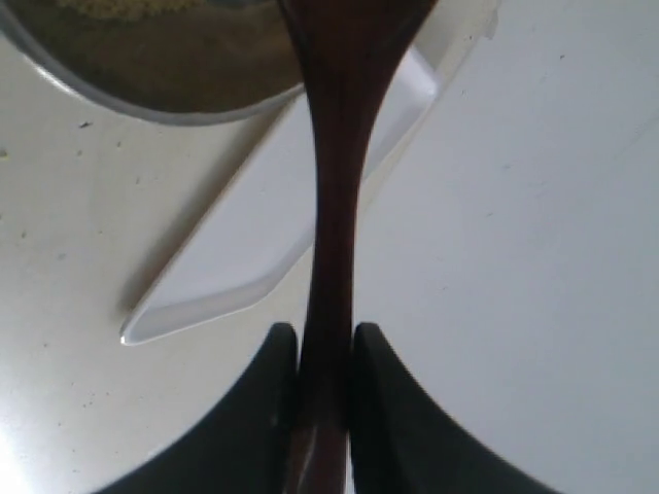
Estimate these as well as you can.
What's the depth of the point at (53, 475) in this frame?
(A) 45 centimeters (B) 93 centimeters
A
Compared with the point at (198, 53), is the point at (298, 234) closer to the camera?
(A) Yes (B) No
B
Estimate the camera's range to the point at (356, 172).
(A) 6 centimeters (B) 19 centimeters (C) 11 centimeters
C
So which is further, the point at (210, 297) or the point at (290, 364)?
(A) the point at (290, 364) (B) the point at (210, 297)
B
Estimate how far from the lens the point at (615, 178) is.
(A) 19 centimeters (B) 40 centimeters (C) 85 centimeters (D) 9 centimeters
B
